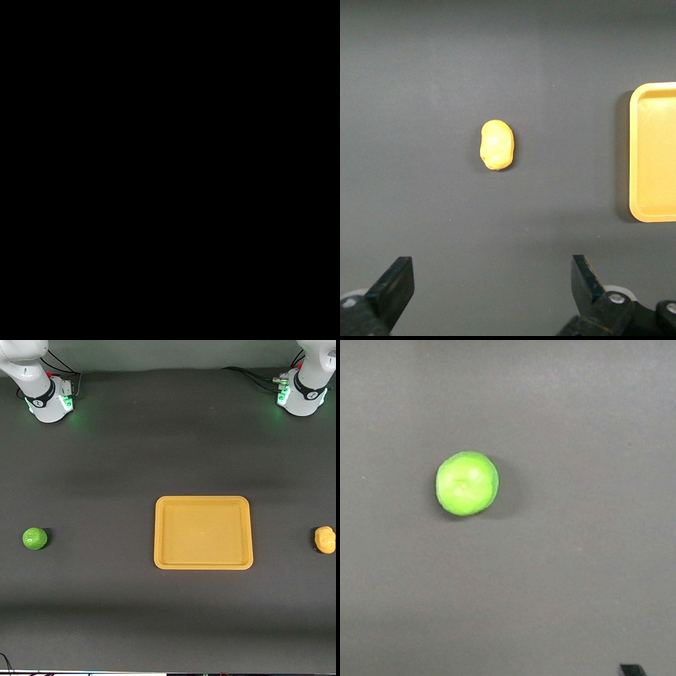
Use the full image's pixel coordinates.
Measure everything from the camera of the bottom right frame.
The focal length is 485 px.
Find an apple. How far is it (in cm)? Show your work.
Position in the image: (466, 485)
Edge pixels: (467, 451), (467, 516)
Size in the image = 516 - 451 = 65 px
Physical size ≈ 7.5 cm
Depth = focal length · physical size / size in the image = 485 · 7.5 / 65 = 56.0 cm
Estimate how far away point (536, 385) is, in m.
0.598
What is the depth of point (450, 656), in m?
0.639
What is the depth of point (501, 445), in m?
0.607
